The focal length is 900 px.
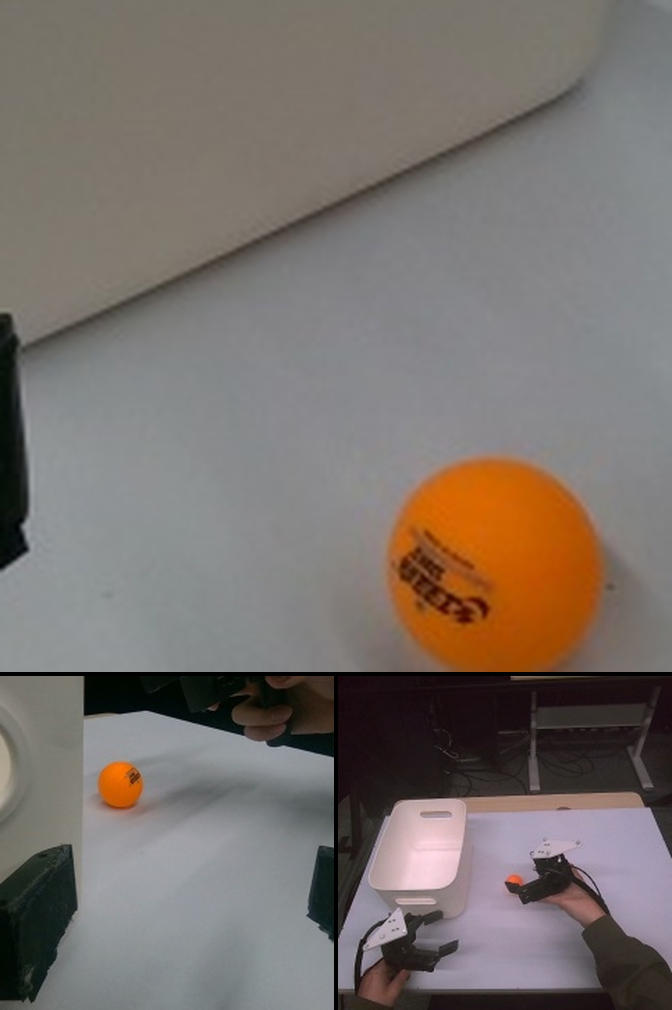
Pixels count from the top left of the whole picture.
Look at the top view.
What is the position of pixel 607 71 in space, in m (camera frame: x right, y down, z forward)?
(0.096, -0.093, 0.308)

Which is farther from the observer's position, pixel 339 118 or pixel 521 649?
pixel 339 118

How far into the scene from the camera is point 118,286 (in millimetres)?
234

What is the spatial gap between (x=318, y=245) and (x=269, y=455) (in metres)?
0.07

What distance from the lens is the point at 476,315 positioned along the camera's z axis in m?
0.24

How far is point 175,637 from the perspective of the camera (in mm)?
189

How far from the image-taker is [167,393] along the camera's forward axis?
0.23 meters

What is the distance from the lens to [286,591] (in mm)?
193

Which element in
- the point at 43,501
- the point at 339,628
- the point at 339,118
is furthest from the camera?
the point at 339,118

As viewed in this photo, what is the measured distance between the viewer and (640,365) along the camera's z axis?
0.23 metres

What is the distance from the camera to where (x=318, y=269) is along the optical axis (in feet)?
0.83

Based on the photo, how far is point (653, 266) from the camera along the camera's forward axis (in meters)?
0.25

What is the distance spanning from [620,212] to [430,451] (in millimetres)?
102

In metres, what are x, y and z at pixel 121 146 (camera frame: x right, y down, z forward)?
(-0.049, -0.044, 0.205)

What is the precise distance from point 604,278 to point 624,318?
1.5 cm

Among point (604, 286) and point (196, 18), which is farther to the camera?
point (604, 286)

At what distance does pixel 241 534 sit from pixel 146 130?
9.4 cm
